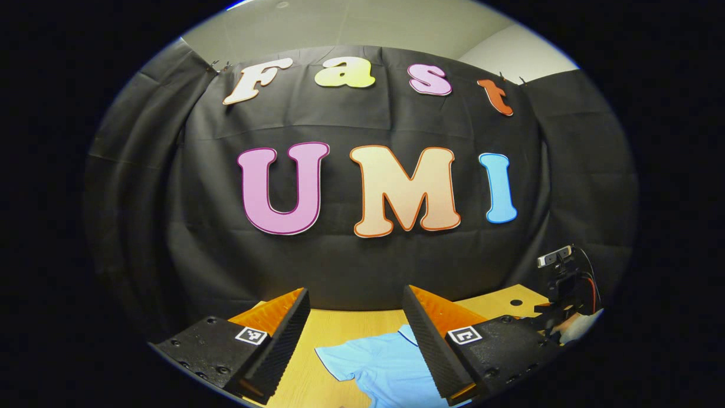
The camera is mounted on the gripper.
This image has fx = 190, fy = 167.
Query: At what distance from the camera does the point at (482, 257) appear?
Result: 538 mm
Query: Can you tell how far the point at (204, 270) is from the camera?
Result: 486 mm
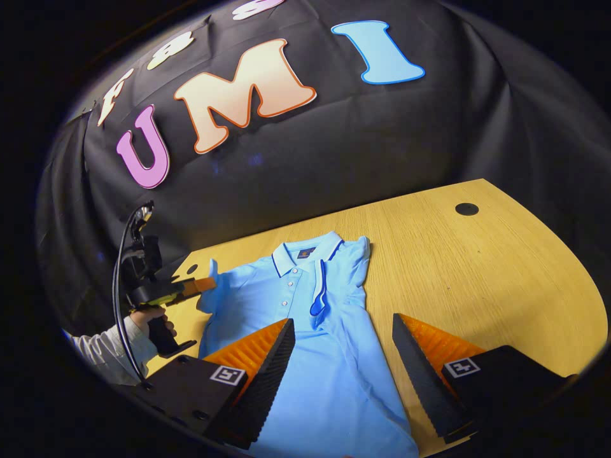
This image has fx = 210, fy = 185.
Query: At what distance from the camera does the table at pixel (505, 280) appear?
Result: 178 mm
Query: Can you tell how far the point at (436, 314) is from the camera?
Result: 205 mm
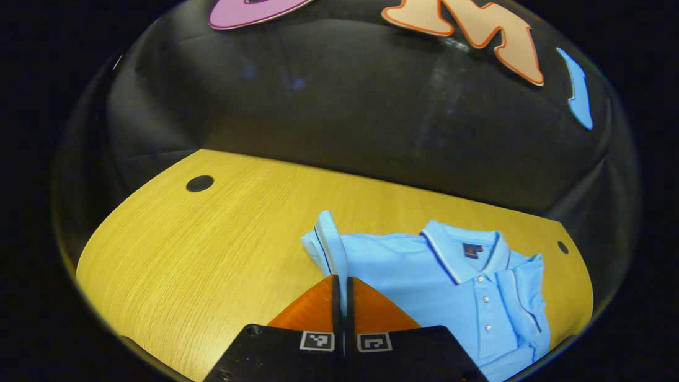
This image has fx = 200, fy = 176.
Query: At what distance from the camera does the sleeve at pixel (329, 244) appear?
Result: 151 mm
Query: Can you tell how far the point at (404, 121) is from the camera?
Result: 281 mm
